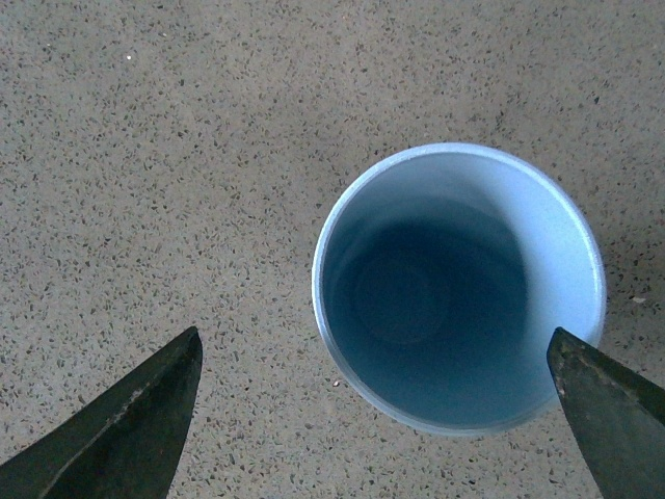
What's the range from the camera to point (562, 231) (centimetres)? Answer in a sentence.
The camera is 11.3 cm from point (562, 231).
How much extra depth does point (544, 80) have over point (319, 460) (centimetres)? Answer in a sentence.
My estimate is 3.0 cm.
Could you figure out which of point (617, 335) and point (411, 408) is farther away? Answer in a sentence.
I think point (617, 335).
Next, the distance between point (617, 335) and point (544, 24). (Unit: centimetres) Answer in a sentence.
My estimate is 17.7 cm.
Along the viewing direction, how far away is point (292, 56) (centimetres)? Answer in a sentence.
Its depth is about 23.7 cm.
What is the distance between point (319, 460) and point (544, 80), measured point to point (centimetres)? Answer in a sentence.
It's about 23.5 cm.
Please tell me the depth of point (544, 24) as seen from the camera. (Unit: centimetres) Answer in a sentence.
The camera is 23.6 cm from point (544, 24).
